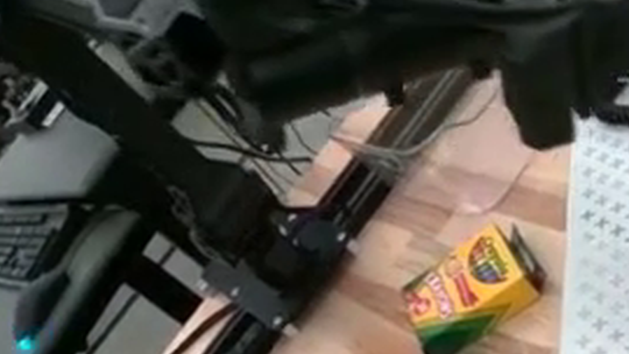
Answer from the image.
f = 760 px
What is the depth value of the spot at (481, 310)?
58.8 centimetres
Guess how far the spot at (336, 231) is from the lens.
79.0 centimetres
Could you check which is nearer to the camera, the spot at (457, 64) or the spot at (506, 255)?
the spot at (457, 64)
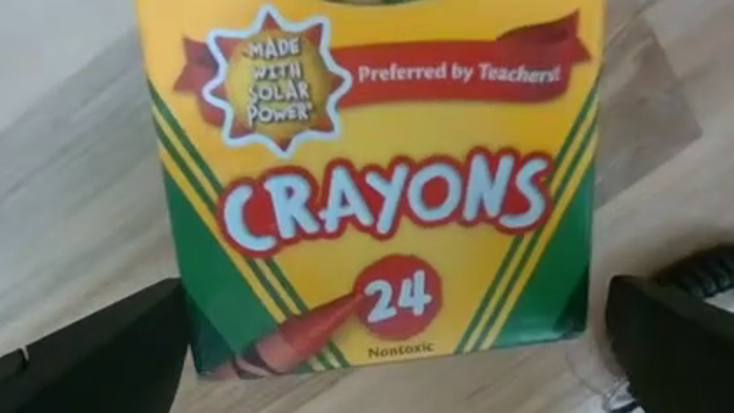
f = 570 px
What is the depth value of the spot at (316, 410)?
13.6 centimetres
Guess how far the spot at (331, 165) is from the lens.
8.9 centimetres
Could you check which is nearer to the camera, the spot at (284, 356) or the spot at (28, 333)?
the spot at (284, 356)
